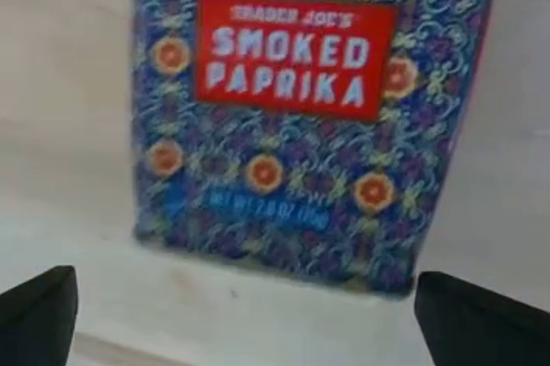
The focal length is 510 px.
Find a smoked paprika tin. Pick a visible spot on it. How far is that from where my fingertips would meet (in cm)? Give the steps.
Where the fingertips would meet: pixel (250, 289), depth ≈ 11.0 cm
Smoked paprika tin: pixel (311, 20), depth ≈ 9.4 cm
Ahead = object depth − fingertip depth = 9.4 − 11.0 = -1.6 cm
Right of the fingertips ≈ 1.0 cm
Down from the fingertips ≈ -5.3 cm
Total distance = √(ahead² + right² + down²) = √((-1.6)² + 1.0² + (-5.3)²) = 5.6 cm
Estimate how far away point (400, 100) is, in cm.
9.4
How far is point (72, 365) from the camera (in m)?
0.205
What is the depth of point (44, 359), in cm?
9.0
